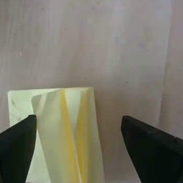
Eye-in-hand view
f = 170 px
Distance from the tabletop at (131,55) to the spot at (141,63)? A rough figure will do.

1 centimeter

Distance from the spot at (114,150) to the spot at (2,166)?
a: 10 centimeters b: 16 centimeters

a

Distance from the spot at (128,51) to the spot at (181,174)?
a: 9 centimeters b: 5 centimeters c: 17 centimeters

a

Distance from the spot at (142,94) to the spot at (48,106)?
a: 7 centimeters b: 4 centimeters c: 13 centimeters

a

Depth of the spot at (48,106) from the viewer?
a: 7 centimeters b: 12 centimeters

b

